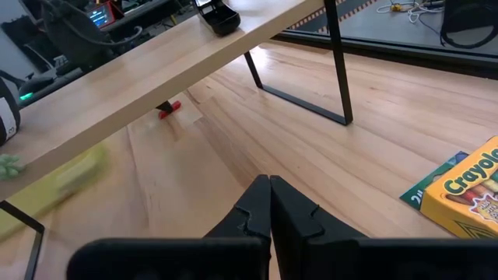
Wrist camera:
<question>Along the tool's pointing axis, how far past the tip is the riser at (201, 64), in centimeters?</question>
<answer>9.0cm.</answer>
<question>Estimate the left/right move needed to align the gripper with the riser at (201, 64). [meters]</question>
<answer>Left 0.043m.</answer>
